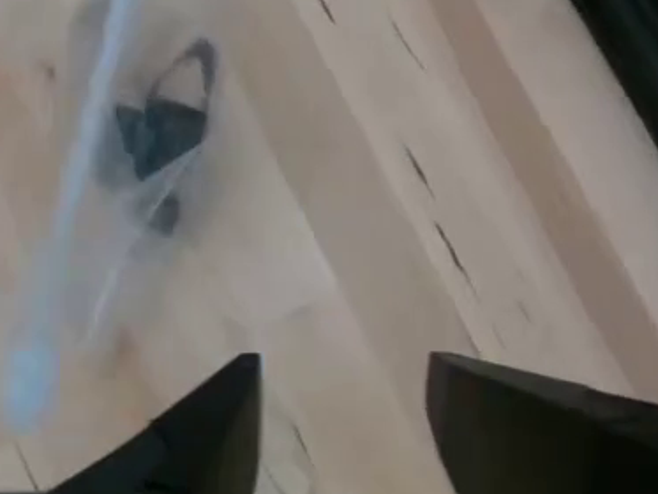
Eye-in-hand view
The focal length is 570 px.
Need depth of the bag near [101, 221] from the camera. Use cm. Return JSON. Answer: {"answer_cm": 23.1}
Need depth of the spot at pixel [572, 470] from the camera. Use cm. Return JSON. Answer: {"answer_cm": 6.8}
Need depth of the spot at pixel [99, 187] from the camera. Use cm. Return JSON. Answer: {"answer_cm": 23.5}
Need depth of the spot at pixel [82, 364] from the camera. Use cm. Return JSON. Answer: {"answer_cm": 21.6}
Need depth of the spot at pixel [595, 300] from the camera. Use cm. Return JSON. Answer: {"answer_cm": 27.3}
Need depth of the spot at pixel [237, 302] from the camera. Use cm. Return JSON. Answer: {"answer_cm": 23.6}
